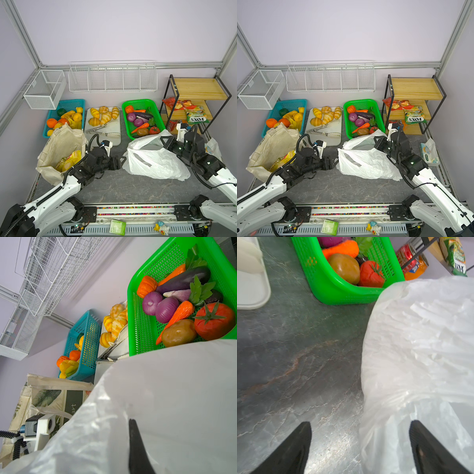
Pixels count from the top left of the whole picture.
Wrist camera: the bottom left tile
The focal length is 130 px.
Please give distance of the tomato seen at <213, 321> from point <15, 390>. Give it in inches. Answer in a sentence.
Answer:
distance from the tomato seen at <213, 321> to point <15, 390> is roughly 31.7 inches
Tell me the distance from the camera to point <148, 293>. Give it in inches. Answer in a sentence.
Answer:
The camera depth at point <148, 293> is 17.1 inches.
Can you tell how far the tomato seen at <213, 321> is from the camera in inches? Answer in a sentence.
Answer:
The distance from the camera to the tomato seen at <213, 321> is 9.7 inches.
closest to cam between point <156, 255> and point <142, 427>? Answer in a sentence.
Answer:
Out of point <156, 255> and point <142, 427>, closest to the camera is point <142, 427>.
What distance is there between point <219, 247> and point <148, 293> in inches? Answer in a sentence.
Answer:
The real-world distance between point <219, 247> and point <148, 293> is approximately 8.4 inches.
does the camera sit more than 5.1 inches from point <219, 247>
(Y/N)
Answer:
Y.
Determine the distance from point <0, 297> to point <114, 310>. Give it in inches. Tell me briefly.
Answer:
Straight-line distance, point <0, 297> to point <114, 310>: 22.8 inches.
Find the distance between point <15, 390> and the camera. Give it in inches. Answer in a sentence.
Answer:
Point <15, 390> lies at roughly 25.8 inches from the camera.
